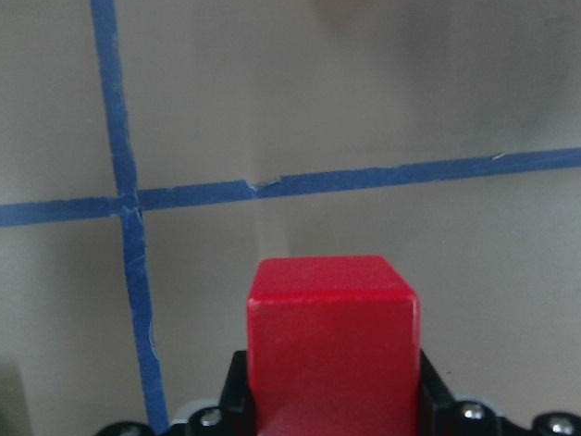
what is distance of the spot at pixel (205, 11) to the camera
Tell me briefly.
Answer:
Approximately 19.0 centimeters.
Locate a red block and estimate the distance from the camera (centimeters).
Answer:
(333, 346), 12.6 centimeters
